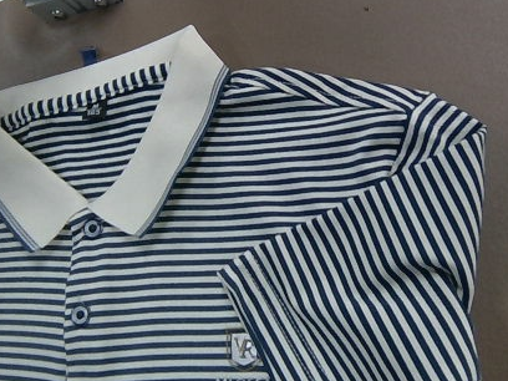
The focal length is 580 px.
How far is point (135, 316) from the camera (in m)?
0.319
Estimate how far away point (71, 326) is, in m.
0.323
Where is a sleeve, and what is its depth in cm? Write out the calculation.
Position in the image: (351, 303)
Endpoints: (231, 297), (473, 282)
Size in the image = √((473 − 231)² + (297 − 282)²) = 242 px
True size ≈ 11.9 cm
Distance from the camera = focal length × true size ÷ size in the image = 580 × 11.9 ÷ 242 = 28.5 cm
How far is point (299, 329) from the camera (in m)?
0.290
